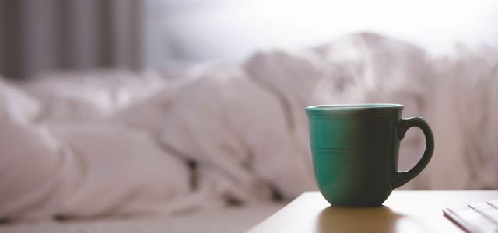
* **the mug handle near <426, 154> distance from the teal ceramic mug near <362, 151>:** 0.073 m
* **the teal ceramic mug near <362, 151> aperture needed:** 0.115 m
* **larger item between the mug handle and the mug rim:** The mug rim
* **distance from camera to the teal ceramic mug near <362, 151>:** 0.875 m
